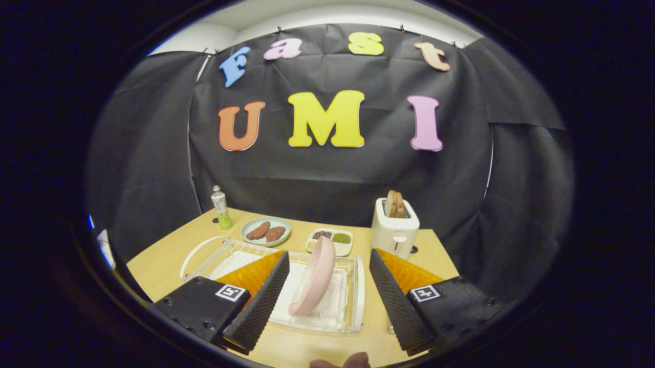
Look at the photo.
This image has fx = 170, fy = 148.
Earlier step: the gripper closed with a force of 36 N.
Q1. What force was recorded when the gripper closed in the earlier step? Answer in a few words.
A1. 36 N

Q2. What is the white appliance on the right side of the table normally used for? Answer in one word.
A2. Toasting

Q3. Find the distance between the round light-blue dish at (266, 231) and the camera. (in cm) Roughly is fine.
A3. Roughly 60 centimetres

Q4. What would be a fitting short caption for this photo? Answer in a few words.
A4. Gripper above a breakfast table

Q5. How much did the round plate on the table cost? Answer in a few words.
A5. Can't tell from the photo

